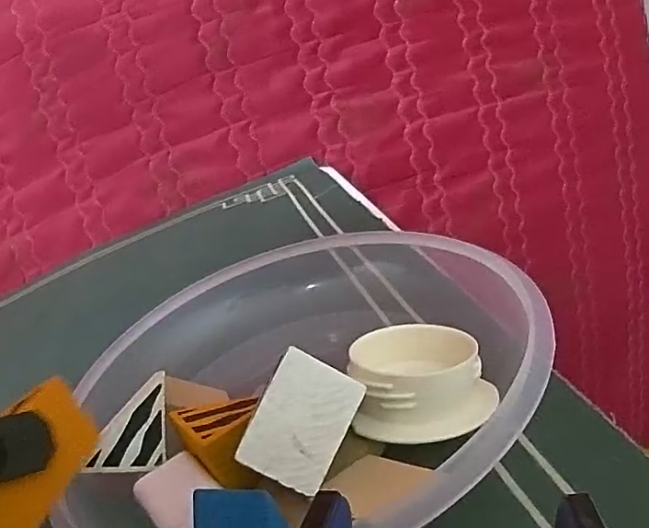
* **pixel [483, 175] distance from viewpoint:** 70.3 centimeters
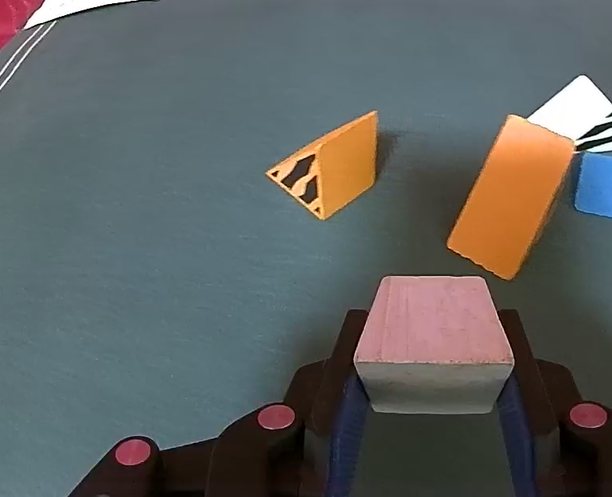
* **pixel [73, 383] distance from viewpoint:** 16.7 centimeters
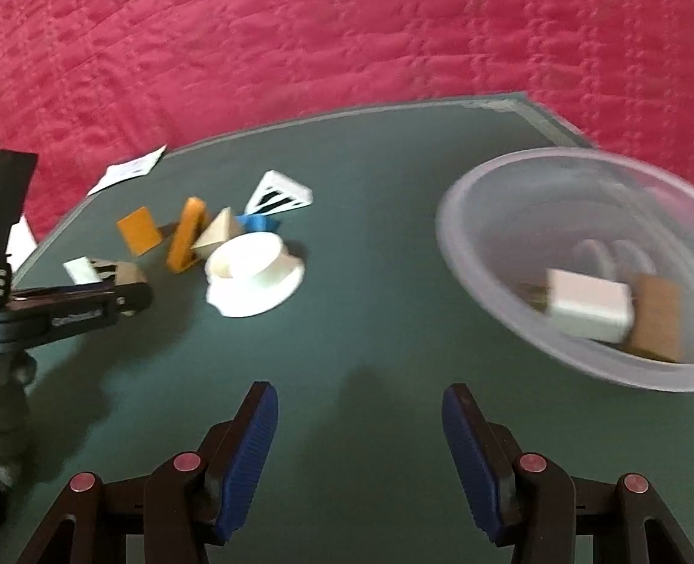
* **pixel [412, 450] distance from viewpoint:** 14.1 centimeters
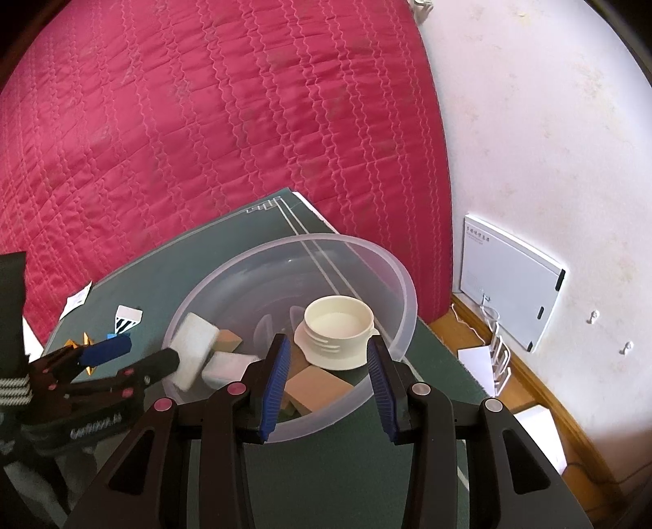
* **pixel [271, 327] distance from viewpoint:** 22.3 centimeters
